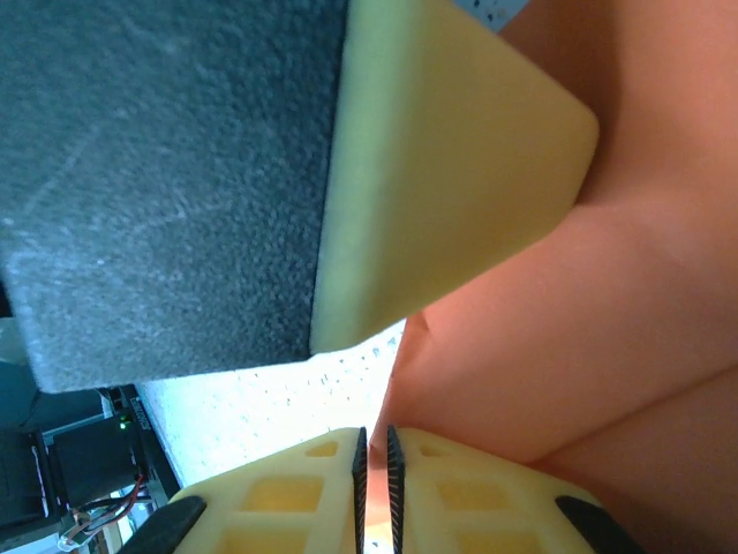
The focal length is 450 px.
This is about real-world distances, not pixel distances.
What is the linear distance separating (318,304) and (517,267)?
0.041 meters

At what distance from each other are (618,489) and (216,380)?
18.4 centimetres

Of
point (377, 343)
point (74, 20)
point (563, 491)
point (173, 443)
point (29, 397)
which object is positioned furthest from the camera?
point (29, 397)

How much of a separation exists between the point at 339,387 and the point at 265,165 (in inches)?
3.77

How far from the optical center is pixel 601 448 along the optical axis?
6.7 centimetres

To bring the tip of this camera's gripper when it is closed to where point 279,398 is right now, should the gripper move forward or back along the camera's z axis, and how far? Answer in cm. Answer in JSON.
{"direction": "forward", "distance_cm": 6.5}

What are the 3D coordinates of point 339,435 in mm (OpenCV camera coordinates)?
(-6, 29, 84)

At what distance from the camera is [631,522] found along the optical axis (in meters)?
0.065

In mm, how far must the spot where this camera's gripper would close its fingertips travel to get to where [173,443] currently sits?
293

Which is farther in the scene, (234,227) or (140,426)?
(140,426)

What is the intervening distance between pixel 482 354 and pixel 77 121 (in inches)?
2.62

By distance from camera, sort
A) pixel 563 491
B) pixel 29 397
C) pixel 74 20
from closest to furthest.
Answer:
pixel 74 20
pixel 563 491
pixel 29 397

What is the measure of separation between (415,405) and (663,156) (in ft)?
0.202

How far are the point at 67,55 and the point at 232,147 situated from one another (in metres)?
0.013

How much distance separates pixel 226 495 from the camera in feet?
0.208

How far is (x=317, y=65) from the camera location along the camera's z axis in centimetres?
3.2

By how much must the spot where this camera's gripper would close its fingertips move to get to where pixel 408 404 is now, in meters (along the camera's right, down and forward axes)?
(0.006, -0.009, 0.000)

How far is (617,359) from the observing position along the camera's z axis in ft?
0.205

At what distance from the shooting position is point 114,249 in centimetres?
4.0

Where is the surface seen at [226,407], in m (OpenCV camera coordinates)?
(-0.067, 0.058, 0.209)

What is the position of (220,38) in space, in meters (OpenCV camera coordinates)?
(-0.010, -0.017, 0.031)

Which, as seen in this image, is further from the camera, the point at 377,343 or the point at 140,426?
the point at 140,426

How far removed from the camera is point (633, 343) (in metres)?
0.060

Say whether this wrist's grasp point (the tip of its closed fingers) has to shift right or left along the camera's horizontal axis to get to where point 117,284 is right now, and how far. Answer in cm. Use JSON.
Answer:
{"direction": "left", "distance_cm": 2.5}

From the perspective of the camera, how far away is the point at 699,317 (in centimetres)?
5.4

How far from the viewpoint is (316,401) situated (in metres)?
0.136

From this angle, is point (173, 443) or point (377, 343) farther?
point (173, 443)
